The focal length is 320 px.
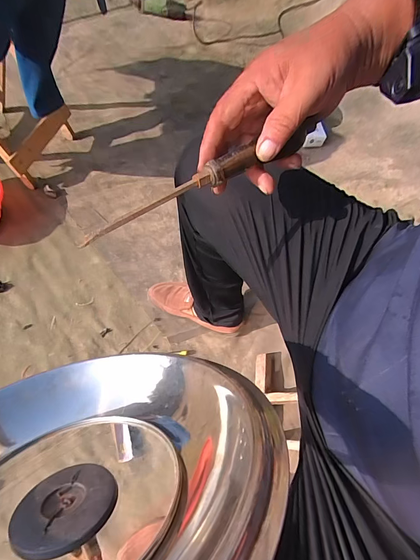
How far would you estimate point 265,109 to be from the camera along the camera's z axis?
315 mm

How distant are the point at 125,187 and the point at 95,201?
0.355 feet

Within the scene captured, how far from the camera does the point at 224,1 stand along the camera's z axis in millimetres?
1578

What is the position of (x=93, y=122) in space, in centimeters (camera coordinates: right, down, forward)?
(-42.1, -55.0, 118.0)

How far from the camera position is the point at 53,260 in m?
0.860

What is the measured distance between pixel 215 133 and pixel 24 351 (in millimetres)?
683

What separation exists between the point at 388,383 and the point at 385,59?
272mm

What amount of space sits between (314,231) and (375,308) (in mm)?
160

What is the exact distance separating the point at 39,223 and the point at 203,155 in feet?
2.676

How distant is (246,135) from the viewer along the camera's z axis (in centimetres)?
33.0

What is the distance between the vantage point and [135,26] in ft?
4.935

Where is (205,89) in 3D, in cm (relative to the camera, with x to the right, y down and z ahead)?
(-2.8, -71.3, 133.3)

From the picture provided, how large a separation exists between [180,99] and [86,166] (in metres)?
0.487

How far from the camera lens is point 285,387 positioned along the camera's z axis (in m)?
0.799

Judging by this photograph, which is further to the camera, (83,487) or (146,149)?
(146,149)

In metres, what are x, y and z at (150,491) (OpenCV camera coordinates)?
(-0.123, 0.442, 0.601)

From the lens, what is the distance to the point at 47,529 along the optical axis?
0.164m

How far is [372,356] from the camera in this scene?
267 mm

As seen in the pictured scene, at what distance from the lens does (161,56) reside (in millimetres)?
1382

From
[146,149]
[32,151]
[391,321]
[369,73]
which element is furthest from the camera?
[146,149]

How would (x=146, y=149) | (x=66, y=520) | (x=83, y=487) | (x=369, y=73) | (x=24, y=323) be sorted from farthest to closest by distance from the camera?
1. (x=146, y=149)
2. (x=24, y=323)
3. (x=369, y=73)
4. (x=83, y=487)
5. (x=66, y=520)

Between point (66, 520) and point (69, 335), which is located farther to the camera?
point (69, 335)

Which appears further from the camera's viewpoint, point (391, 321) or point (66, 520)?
point (391, 321)
